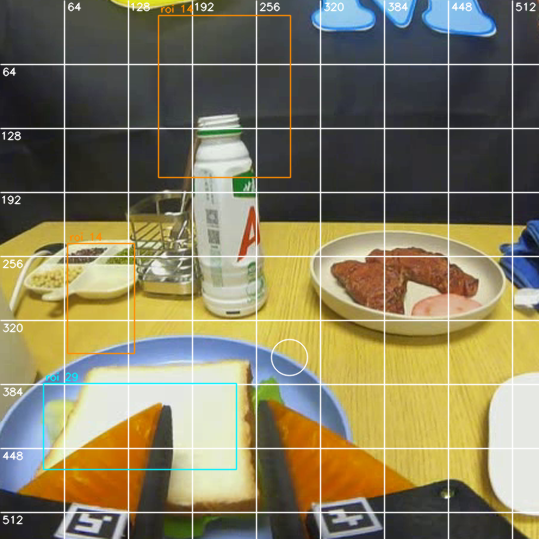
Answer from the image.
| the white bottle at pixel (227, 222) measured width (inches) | 2.2 |
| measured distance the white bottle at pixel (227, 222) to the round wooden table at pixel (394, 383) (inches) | 7.8 |
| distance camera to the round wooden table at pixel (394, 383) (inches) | 9.5 |
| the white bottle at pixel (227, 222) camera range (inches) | 12.6 |
